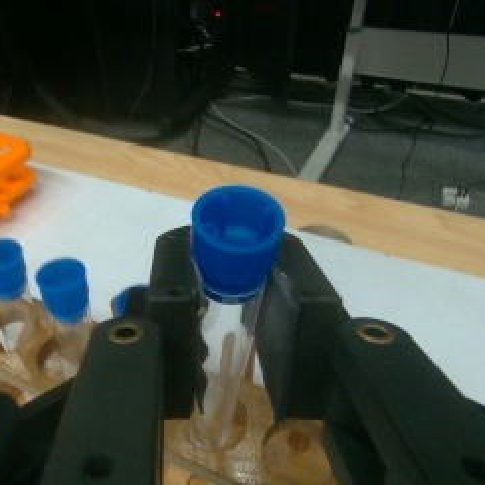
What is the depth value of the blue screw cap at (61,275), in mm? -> 144 mm
